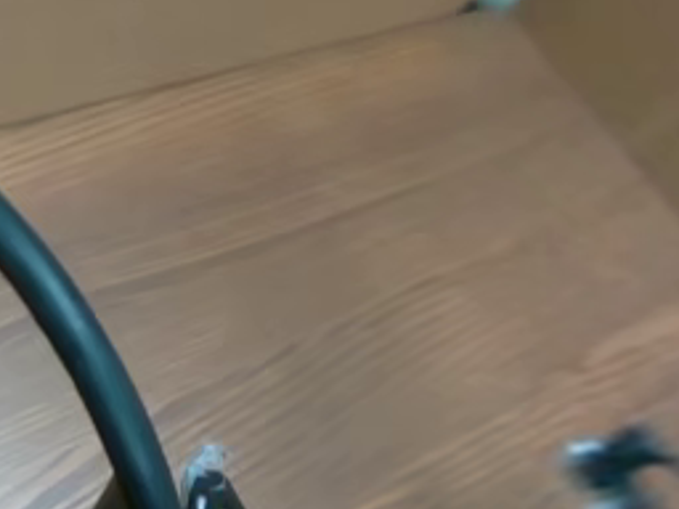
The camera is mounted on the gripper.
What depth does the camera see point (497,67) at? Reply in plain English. In this image, the depth of point (497,67) is roughly 98.1cm.
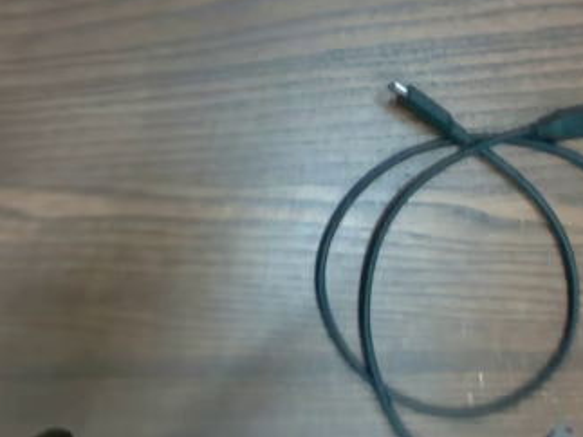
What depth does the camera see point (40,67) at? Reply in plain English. In this image, the depth of point (40,67) is roughly 25.0cm.
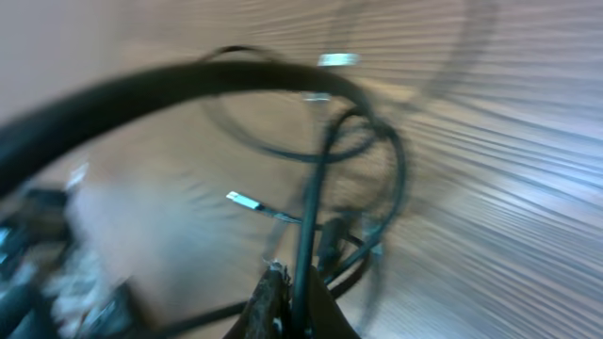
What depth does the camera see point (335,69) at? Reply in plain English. In this image, the depth of point (335,69) is roughly 27.1cm.
